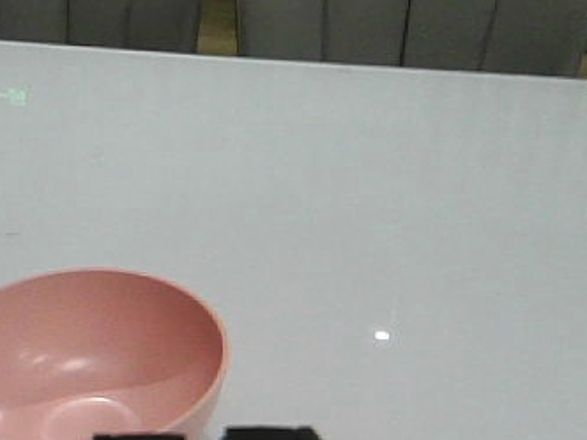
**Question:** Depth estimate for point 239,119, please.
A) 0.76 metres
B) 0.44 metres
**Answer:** A

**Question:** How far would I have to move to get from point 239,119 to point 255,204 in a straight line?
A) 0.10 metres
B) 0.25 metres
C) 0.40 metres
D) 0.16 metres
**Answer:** D

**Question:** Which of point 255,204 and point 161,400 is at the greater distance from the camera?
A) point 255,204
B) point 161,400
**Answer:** A

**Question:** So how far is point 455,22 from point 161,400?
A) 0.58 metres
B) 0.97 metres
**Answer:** B

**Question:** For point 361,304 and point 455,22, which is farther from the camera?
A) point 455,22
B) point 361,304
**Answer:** A

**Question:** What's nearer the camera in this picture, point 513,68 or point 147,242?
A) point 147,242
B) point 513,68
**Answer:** A

